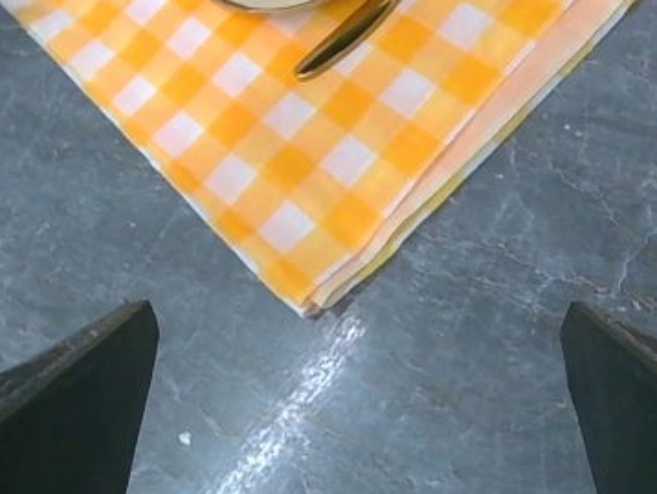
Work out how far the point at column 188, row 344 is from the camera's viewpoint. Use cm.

41.5 cm

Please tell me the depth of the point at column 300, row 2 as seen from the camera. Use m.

0.430 m

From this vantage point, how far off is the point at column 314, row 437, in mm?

375 mm

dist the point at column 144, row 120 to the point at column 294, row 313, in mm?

166 mm

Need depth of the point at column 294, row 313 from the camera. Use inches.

15.7 in

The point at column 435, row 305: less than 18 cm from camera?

No

